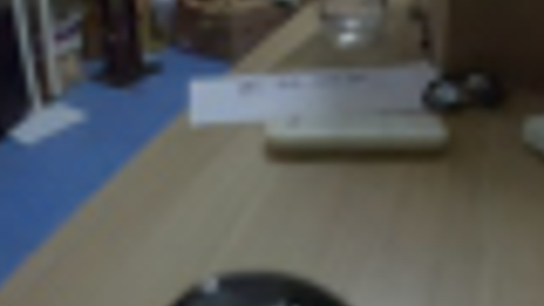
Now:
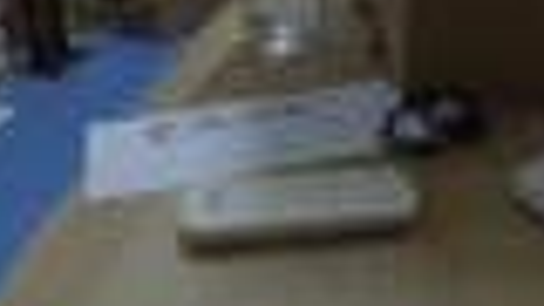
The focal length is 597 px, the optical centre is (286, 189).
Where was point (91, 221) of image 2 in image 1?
[194, 137]
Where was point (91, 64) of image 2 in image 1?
[162, 78]
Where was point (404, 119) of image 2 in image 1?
[442, 88]
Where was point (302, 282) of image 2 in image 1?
[355, 179]
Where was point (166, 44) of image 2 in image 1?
[235, 64]
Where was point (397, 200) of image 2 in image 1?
[432, 129]
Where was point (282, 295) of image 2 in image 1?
[339, 185]
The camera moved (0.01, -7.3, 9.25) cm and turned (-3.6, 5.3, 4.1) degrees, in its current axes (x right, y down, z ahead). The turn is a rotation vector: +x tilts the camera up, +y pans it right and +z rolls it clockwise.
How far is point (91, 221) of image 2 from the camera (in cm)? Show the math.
In image 1: (194, 137)
Lens distortion: too large to triangulate
Depth by eye ~ 31.1 cm
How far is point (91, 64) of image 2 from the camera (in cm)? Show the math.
In image 1: (162, 78)
Lens distortion: too large to triangulate
Depth by eye ~ 233.3 cm
